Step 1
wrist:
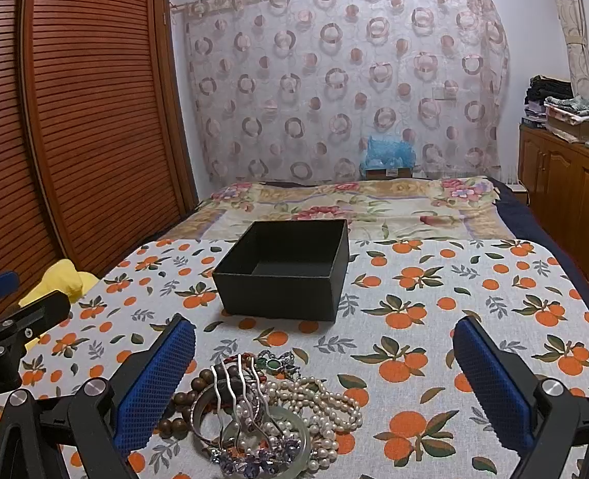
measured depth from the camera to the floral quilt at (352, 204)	1372 mm
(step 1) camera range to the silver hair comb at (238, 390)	246 mm
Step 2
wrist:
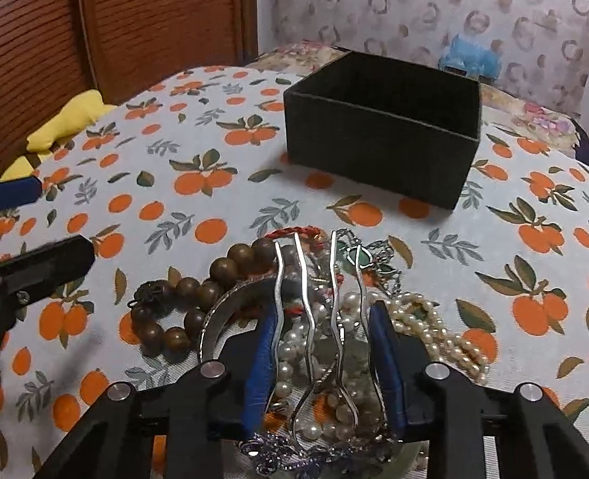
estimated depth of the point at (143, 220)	202 mm
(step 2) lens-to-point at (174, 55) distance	919 mm
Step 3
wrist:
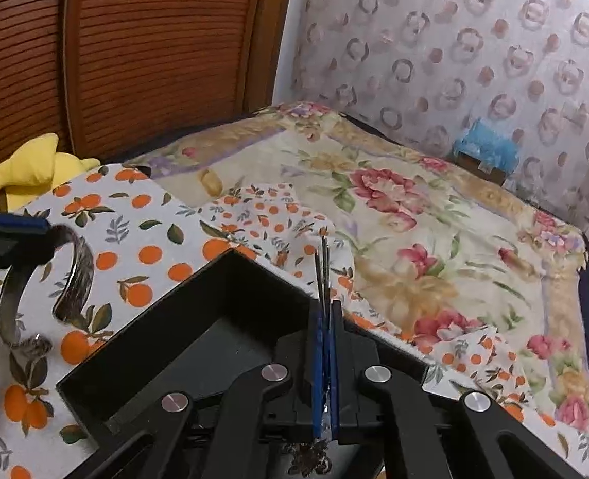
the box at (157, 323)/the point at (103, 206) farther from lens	The point at (103, 206)
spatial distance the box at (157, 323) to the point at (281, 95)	2269 mm
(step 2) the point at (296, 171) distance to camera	228 mm
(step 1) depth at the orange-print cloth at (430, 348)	262 mm
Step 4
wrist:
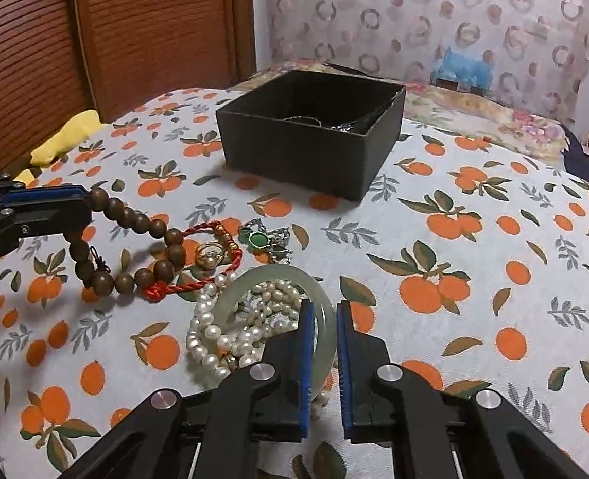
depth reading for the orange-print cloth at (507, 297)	164 mm
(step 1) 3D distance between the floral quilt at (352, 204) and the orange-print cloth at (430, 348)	1147 mm
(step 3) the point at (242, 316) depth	195 mm
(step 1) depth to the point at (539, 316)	253 mm
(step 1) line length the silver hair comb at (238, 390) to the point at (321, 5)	2279 mm
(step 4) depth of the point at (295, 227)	221 mm
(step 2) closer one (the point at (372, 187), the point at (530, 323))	The point at (530, 323)
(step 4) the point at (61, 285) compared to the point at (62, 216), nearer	The point at (62, 216)
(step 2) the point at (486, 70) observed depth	1453 mm
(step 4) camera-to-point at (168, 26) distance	887 mm
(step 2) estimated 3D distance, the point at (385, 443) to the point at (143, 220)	194 mm
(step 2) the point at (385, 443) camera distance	94 mm
